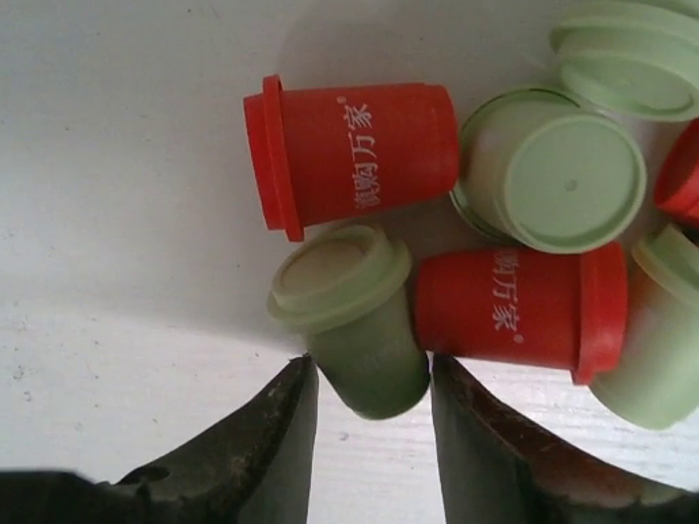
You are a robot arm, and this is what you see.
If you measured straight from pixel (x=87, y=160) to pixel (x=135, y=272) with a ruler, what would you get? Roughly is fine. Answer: 3 cm
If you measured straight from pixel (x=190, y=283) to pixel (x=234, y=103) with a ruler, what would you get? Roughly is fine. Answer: 5 cm
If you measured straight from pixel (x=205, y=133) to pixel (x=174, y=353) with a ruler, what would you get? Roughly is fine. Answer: 7 cm
